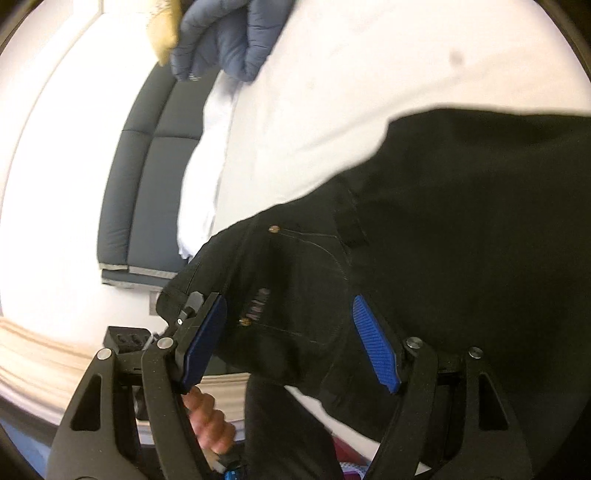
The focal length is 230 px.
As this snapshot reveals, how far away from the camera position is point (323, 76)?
29.4 cm

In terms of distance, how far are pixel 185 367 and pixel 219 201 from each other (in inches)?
31.24

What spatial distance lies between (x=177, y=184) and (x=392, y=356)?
4.900 ft

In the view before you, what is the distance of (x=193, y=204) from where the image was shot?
37.89 inches

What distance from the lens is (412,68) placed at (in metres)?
0.154

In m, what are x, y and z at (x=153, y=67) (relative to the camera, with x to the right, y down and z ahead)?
(-1.074, -1.361, 1.156)

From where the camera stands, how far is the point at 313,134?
1.006ft

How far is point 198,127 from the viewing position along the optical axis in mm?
1328

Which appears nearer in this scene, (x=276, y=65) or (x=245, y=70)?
(x=276, y=65)

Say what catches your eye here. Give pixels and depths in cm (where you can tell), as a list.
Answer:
- black pants (461, 221)
- white bed (351, 74): 23.6 cm
- grey padded headboard (147, 177): 122.2 cm

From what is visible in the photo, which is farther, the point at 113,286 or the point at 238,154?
the point at 113,286

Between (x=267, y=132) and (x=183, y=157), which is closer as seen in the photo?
(x=267, y=132)

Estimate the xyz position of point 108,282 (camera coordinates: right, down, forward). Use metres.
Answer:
(-1.151, 0.263, 1.093)

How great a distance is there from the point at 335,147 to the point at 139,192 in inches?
54.73

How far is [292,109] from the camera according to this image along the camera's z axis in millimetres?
378

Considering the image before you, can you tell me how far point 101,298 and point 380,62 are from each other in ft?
5.897

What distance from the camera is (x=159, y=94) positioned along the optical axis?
1.194m

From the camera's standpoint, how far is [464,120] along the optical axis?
0.381ft
